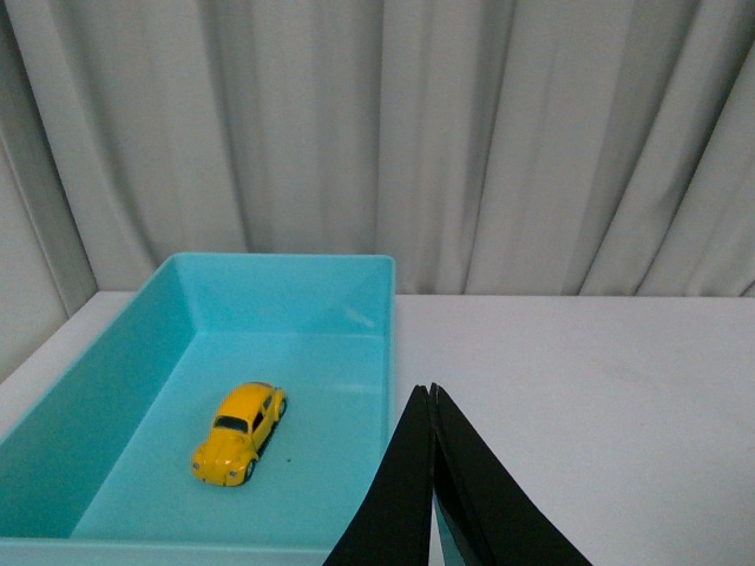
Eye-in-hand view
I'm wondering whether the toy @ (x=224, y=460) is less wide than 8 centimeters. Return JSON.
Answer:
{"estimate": true}
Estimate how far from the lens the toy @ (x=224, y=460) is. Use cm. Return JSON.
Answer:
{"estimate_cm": 36.6}
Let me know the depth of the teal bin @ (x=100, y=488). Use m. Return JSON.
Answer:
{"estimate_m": 0.377}
